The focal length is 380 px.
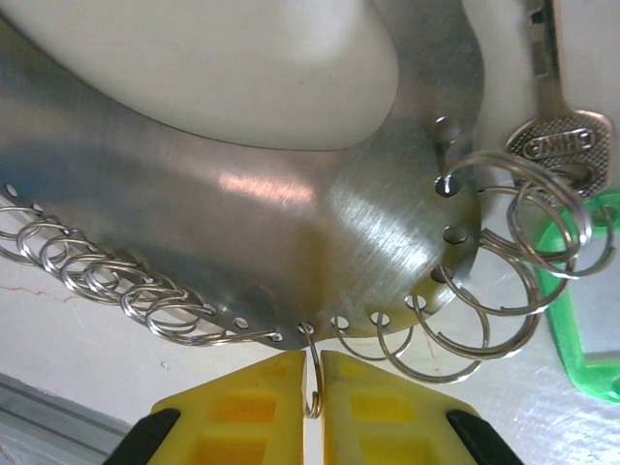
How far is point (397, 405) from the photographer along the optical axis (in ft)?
0.23

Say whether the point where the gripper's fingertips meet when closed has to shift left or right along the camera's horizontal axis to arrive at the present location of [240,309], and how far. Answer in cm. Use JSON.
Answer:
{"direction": "left", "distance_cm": 1.9}

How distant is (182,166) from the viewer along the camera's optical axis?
0.08 metres

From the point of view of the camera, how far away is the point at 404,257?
77 millimetres

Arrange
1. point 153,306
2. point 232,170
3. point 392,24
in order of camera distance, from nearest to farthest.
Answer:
1. point 392,24
2. point 232,170
3. point 153,306

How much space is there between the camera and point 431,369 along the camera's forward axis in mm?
93

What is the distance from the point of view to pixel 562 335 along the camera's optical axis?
0.248ft

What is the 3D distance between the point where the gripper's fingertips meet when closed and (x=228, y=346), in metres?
0.03

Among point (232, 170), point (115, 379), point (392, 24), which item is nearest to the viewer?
point (392, 24)

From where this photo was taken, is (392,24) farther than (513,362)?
No

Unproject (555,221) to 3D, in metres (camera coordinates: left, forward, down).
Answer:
(-0.040, 0.061, -0.002)

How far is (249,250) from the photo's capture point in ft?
0.29

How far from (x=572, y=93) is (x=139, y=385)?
0.530ft

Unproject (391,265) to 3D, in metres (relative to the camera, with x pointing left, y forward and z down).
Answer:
(-0.017, 0.079, 0.007)

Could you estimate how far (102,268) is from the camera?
0.11m

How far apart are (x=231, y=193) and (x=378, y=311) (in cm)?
4.2

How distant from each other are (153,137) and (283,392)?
6.0 cm

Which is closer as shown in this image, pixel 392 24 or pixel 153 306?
pixel 392 24

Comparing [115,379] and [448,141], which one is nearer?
[448,141]

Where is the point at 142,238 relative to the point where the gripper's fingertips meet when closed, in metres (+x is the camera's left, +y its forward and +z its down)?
(0.045, 0.005, -0.032)

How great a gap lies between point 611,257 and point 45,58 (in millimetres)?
119

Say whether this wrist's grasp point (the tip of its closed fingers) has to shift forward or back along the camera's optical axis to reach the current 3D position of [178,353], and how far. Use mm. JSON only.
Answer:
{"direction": "forward", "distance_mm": 33}

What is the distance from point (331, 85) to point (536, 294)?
0.174ft

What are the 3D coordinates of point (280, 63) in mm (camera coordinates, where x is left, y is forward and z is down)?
(5, 69, -31)

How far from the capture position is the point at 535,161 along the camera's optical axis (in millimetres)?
61

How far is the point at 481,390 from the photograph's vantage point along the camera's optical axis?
90 millimetres
